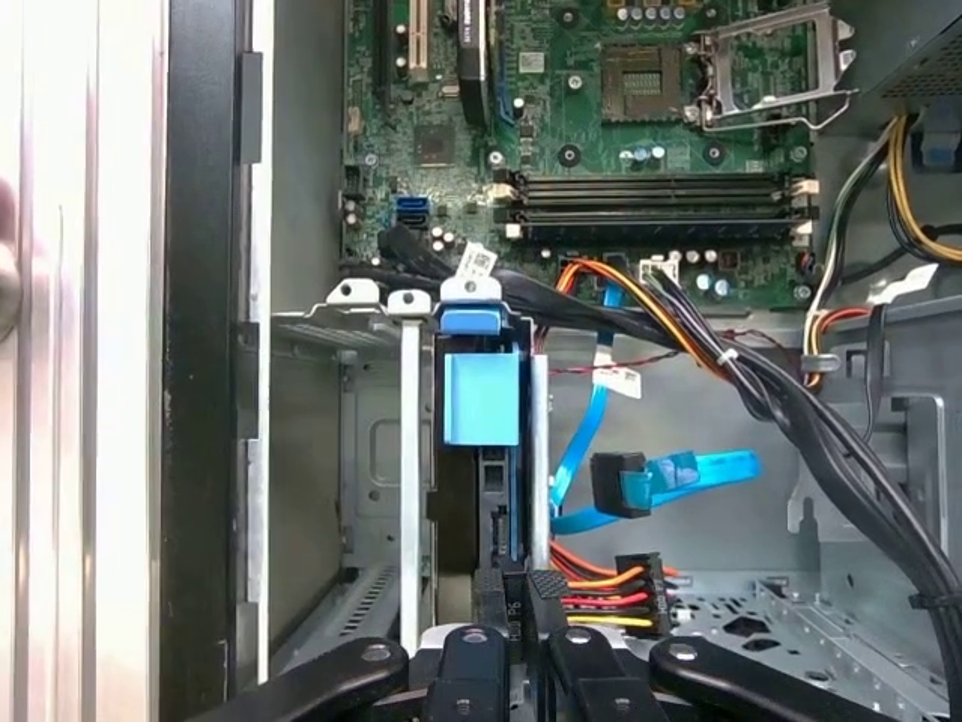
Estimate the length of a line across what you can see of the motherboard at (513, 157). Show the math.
True span ≈ 24.3 cm
Opposite edges: (344, 157), (810, 157)
Span in the image = 810 - 344 = 466 px
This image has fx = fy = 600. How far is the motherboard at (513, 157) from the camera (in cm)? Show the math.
Distance = focal length * true span / span in the image = 600 * 24.3 / 466 = 31.3 cm
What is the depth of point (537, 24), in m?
0.316
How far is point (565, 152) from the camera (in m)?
0.311
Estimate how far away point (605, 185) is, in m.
0.305
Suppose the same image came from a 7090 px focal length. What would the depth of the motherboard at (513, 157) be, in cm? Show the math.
Distance = focal length * true span / span in the image = 7090 * 24.3 / 466 = 369.7 cm
